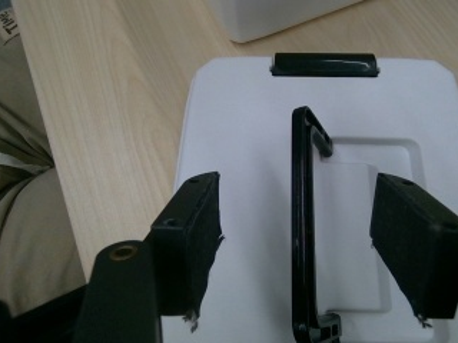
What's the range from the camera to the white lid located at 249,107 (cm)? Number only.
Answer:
20.7
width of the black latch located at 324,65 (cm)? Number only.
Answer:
1.7
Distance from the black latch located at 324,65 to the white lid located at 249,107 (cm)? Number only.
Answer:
6.0
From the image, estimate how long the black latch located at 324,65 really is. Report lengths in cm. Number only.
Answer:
7.2
